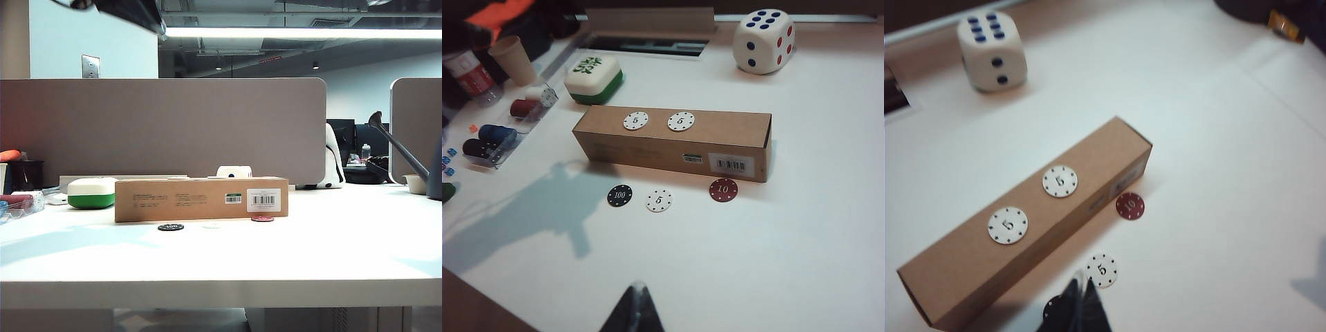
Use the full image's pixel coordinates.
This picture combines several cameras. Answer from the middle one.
- fingertip approach offset of the maroon chip at (723, 190) (mm): 287
- the maroon chip at (723, 190) L/R of the gripper: right
- L/R offset from the fingertips to the rectangular box at (673, 141) (mm; positive means right): +11
- depth to the rectangular box at (673, 141) (mm): 424
